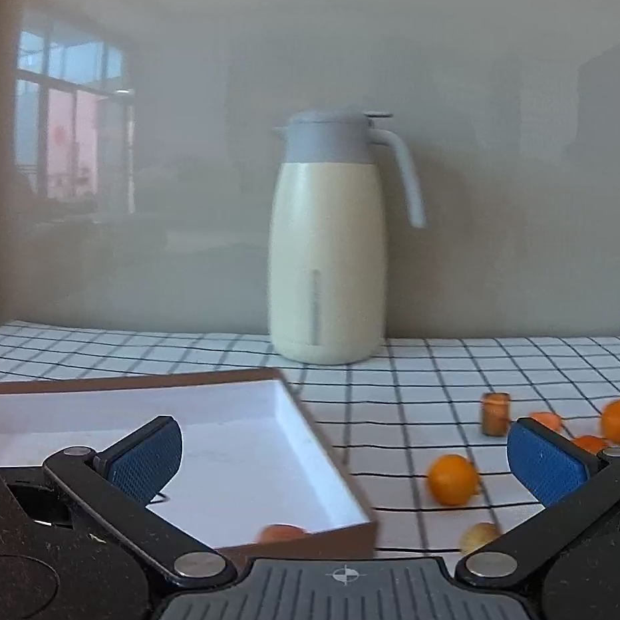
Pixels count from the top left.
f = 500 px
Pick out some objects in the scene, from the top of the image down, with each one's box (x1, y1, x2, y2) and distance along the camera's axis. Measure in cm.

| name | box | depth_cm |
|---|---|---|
| cream thermos jug | [268, 110, 425, 364] | 51.3 |
| small brown jar | [480, 392, 511, 436] | 37.6 |
| orange fruit | [427, 454, 479, 506] | 29.1 |
| orange fruit | [257, 524, 308, 544] | 22.9 |

